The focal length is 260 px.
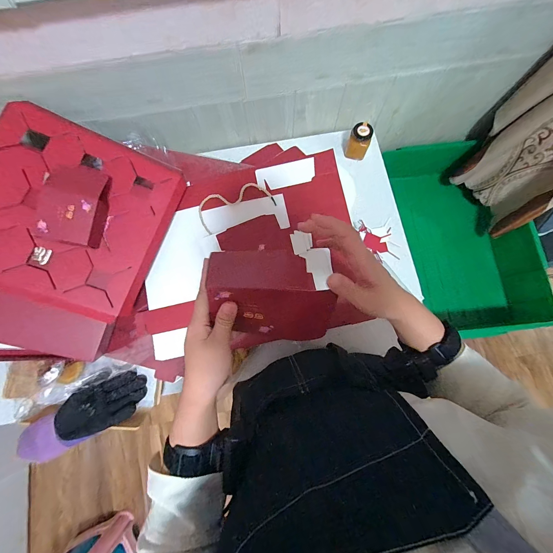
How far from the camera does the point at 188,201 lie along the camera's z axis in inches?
22.83

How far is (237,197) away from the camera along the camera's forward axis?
58.1 cm

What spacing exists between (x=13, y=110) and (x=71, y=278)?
331mm

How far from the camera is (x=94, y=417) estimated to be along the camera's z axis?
527 mm

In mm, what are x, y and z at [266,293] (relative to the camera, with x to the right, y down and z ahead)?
(-13, 21, 314)

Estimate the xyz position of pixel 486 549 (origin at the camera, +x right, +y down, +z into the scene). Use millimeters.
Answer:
(116, 150, 143)

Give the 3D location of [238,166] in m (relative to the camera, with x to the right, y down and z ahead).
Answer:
(-0.087, -0.249, 0.602)

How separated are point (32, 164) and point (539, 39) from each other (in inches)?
41.37

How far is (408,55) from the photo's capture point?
557 mm

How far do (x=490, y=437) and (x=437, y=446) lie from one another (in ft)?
0.177

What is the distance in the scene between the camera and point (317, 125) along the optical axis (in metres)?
0.696

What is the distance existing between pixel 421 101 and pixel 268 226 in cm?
53.2

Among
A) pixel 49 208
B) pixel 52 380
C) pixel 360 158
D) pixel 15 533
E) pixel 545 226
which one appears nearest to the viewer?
pixel 49 208

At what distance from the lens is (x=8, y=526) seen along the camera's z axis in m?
1.030

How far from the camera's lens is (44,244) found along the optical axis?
494 mm

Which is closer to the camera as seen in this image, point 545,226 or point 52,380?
point 52,380

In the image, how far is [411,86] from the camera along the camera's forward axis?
24.92 inches

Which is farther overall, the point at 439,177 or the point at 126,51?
the point at 439,177

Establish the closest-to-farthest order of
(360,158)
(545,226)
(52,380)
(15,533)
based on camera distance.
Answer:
1. (52,380)
2. (360,158)
3. (545,226)
4. (15,533)

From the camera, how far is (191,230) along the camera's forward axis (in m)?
0.579

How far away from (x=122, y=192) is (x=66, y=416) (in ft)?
1.494

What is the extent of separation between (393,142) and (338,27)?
1.410 feet

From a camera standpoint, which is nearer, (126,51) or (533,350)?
(126,51)
